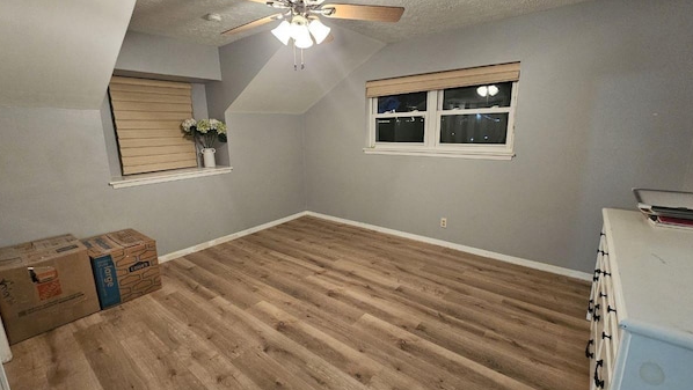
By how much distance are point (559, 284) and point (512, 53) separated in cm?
208

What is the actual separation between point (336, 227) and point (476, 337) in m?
2.50

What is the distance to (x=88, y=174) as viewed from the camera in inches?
103

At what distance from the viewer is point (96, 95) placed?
7.95 ft

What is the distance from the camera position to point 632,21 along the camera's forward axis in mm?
2272

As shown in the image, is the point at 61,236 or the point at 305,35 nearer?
the point at 305,35

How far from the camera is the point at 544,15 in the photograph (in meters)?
2.59

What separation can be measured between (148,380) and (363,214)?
2918 mm

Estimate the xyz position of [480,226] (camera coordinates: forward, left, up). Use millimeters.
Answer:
(3241, -1407, -330)

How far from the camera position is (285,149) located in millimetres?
4365

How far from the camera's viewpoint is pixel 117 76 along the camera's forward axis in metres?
3.04

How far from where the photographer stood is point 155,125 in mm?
3384

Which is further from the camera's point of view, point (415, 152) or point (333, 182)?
point (333, 182)

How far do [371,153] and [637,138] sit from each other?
2.45 metres

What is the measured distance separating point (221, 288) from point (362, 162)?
2.24 m

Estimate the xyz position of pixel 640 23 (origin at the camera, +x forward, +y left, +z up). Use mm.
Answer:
(2251, -2128, 1244)

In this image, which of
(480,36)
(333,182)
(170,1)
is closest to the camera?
(170,1)

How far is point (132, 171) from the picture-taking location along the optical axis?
325 centimetres

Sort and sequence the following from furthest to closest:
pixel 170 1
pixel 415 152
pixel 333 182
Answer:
1. pixel 333 182
2. pixel 415 152
3. pixel 170 1

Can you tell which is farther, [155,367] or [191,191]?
[191,191]

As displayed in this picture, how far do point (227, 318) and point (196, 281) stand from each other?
744 millimetres

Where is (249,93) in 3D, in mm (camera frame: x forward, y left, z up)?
(3431, 1088, 1142)

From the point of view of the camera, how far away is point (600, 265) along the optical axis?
191 centimetres
